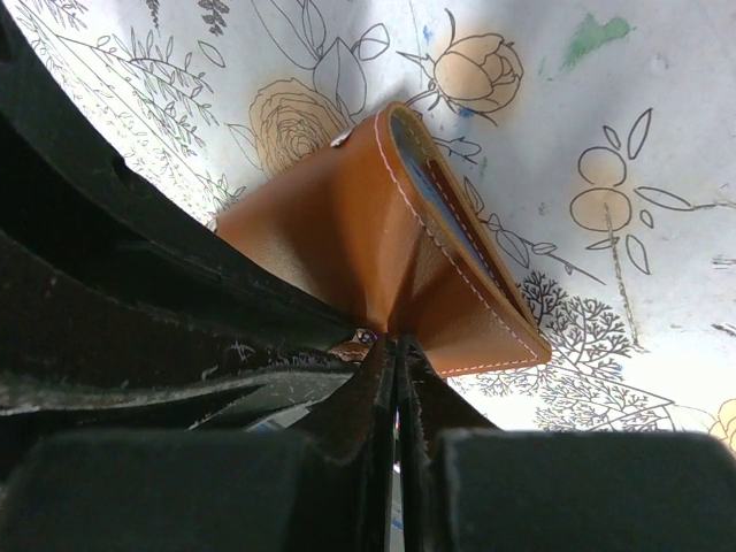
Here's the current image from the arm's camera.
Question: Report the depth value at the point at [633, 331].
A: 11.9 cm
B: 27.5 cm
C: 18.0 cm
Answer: A

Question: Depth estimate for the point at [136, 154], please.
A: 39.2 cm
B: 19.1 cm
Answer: B

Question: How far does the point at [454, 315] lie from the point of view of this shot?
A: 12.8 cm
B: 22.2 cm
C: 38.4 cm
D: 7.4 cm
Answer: A

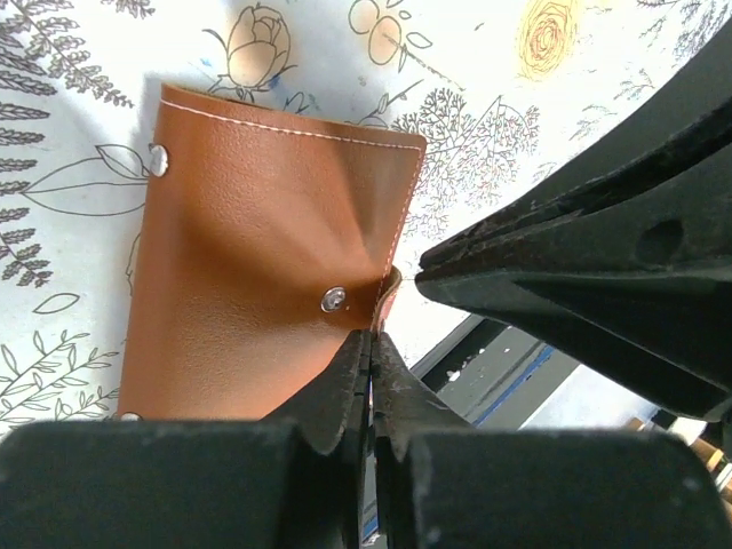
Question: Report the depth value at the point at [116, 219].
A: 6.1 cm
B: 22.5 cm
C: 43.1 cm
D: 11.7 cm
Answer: D

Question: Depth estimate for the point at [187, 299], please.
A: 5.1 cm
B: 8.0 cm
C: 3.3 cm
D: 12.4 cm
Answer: D

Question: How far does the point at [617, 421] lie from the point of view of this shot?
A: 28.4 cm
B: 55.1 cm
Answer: B

